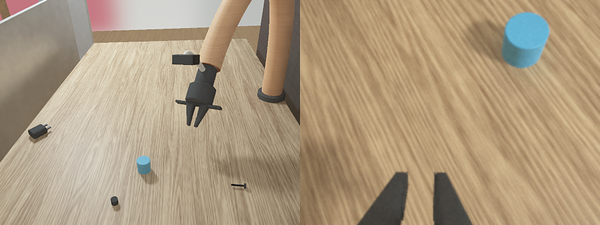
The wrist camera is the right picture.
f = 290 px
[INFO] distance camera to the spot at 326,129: 257 millimetres
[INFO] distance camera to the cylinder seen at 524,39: 233 millimetres
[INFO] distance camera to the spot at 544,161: 233 millimetres
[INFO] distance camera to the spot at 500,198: 226 millimetres
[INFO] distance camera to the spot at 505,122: 246 millimetres
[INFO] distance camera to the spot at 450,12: 286 millimetres
